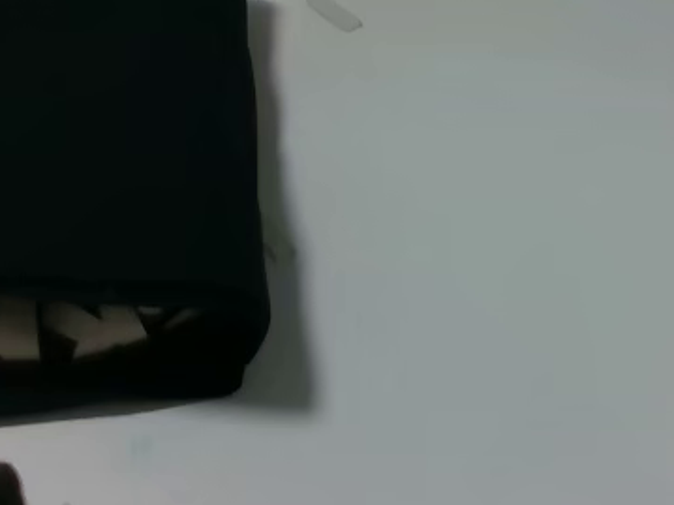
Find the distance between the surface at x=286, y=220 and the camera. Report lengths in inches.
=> approx. 19.2 inches
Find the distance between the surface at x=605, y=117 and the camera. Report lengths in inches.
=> approx. 21.2 inches
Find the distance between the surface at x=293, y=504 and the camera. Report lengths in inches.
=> approx. 15.8 inches
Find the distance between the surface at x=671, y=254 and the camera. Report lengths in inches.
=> approx. 19.1 inches
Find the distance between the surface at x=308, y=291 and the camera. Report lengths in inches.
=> approx. 18.2 inches
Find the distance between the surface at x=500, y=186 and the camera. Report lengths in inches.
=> approx. 19.9 inches
